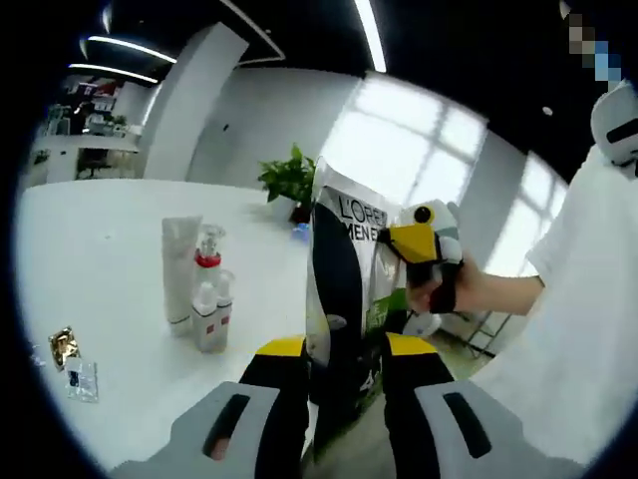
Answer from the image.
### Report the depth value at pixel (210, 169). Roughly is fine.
2.64 metres.

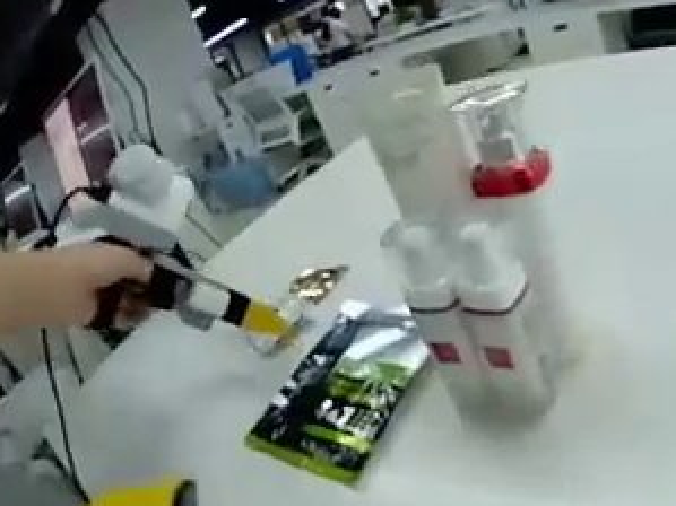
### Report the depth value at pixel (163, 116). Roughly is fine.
4.44 metres.

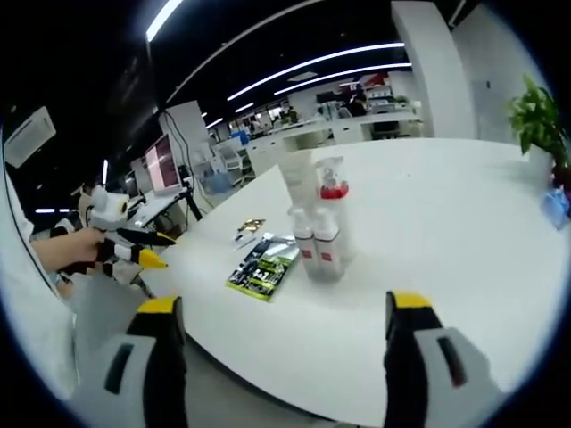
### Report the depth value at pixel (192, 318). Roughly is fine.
0.27 metres.

